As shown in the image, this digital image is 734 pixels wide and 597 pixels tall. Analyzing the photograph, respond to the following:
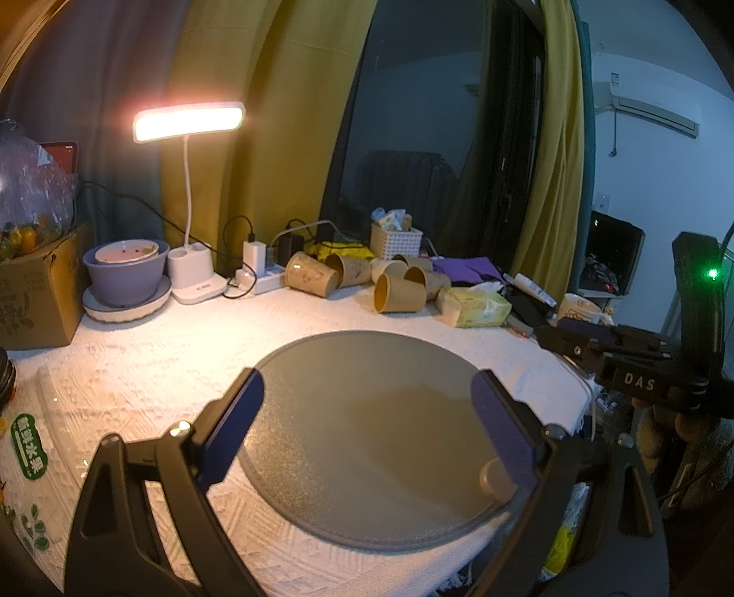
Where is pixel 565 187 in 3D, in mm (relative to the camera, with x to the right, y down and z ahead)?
(877, -482, 929)

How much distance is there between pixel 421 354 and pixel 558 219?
1.029 metres

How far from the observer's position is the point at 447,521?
0.164 meters

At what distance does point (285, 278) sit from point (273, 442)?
0.346 meters

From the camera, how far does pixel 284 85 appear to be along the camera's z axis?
15.68 inches

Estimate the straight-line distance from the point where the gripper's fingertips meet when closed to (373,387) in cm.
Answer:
19.4

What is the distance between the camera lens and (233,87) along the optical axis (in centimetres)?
33.7

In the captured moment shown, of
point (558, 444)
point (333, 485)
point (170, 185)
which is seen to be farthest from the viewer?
point (170, 185)

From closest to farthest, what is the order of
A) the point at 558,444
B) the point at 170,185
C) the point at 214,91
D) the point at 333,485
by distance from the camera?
1. the point at 558,444
2. the point at 333,485
3. the point at 214,91
4. the point at 170,185

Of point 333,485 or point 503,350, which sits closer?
point 333,485

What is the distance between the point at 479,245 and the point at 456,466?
112.1cm

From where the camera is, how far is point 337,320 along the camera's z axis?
17.95 inches

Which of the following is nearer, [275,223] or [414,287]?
[414,287]

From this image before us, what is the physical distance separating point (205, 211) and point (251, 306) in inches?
7.75

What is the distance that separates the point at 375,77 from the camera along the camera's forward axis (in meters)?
0.584

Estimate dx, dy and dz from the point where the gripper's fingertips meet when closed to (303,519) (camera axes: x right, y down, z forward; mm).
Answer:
(-45, 128, 26)

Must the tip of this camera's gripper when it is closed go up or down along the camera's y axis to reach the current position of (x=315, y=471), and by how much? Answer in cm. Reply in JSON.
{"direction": "down", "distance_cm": 11.0}

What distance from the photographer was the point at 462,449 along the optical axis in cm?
23.6

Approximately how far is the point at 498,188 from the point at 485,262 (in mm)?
545

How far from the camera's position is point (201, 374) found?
0.276m

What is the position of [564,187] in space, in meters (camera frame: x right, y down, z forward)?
(0.863, -0.481, 0.927)

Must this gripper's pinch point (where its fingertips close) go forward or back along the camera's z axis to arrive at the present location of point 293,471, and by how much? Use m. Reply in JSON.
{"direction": "forward", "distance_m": 0.065}

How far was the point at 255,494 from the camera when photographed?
168 millimetres

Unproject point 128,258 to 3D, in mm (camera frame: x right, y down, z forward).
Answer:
(-412, -68, 356)

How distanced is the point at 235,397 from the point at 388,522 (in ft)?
0.543

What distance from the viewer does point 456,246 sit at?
1237 millimetres

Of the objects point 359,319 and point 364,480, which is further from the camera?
point 359,319
